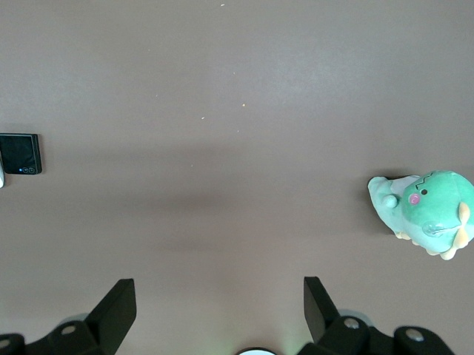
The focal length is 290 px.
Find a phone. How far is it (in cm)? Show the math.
Pixel: (20, 154)
Edges: (21, 134), (21, 174)
Size in pixels = 174 − 134 = 40 px
Actual size ≈ 8.3 cm
Depth = focal length × actual size ÷ size in pixels = 290 × 8.3 ÷ 40 = 60.2 cm
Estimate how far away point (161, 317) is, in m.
0.670
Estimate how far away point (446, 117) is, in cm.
53.6
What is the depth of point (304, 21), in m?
0.509
